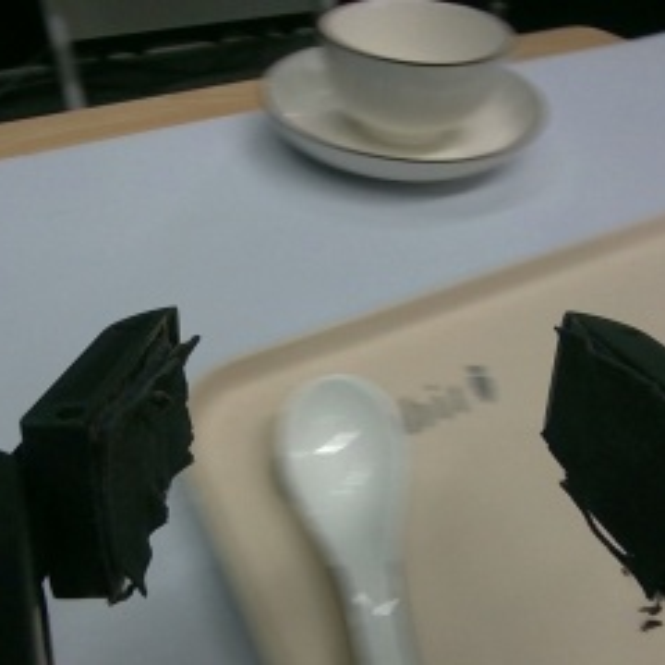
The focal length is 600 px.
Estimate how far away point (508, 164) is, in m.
0.392
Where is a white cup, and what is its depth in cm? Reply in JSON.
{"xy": [383, 34], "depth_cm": 39.7}
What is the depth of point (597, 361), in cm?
8.9
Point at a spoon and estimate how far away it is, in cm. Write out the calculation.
Pixel: (339, 447)
Endpoints: (339, 375), (349, 629)
Span in the image = √((349 - 339)² + (629 - 375)²) = 254 px
Physical span ≈ 9.1 cm
Distance = focal length · physical span / span in the image = 600 · 9.1 / 254 = 21.5 cm
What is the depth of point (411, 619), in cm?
18.3
